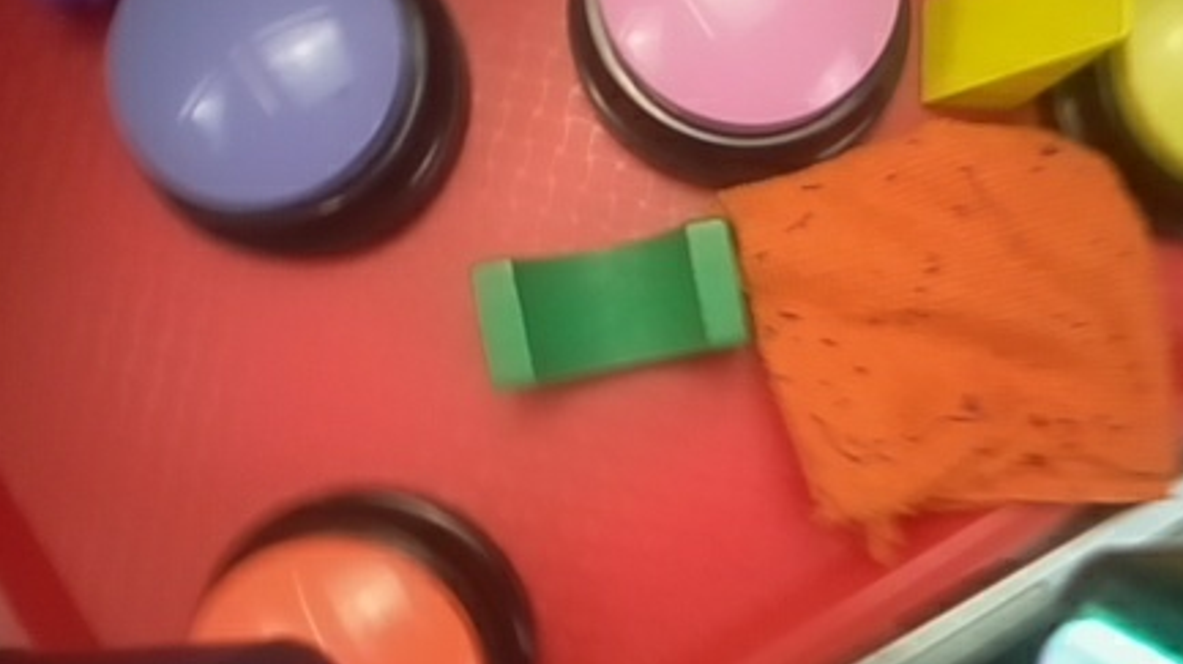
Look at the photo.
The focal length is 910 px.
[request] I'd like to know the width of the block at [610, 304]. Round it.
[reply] I'd say 1 in.
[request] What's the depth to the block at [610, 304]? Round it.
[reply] Maybe 9 in.
